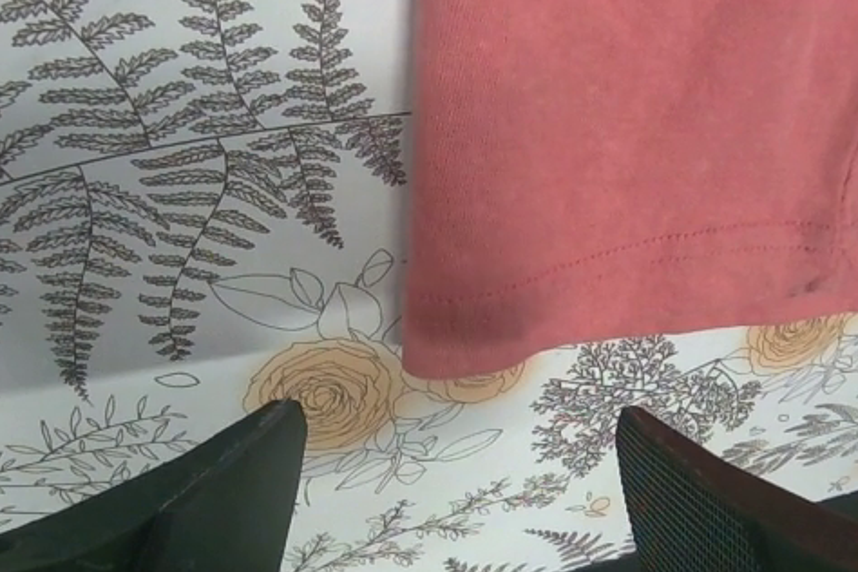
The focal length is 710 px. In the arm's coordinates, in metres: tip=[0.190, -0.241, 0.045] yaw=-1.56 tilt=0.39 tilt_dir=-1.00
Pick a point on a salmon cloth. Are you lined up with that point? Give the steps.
Salmon cloth: at (705, 109)
Where the gripper would land: (419, 344)
Error right in the image ≈ 0.067 m
Error up in the image ≈ 0.049 m
Image right, in the arm's axes = (cos(yaw), sin(yaw)) = (cos(-1.56), sin(-1.56)) = (0.011, -1.000)
Image up, in the arm's axes = (-sin(yaw), cos(yaw)) = (1.000, 0.011)
Move = error right × image right + error up × image up = 0.067 × (0.011, -1.000) + 0.049 × (1.000, 0.011) = (0.050, -0.066) m
Target = tip + move = (0.190, -0.241) + (0.050, -0.066) = (0.240, -0.307) m
Length of the move = √(0.050² + (-0.066)²) = 0.083 m
Lined up (within 0.02 m)? 0.083 ≥ 0.02, so no
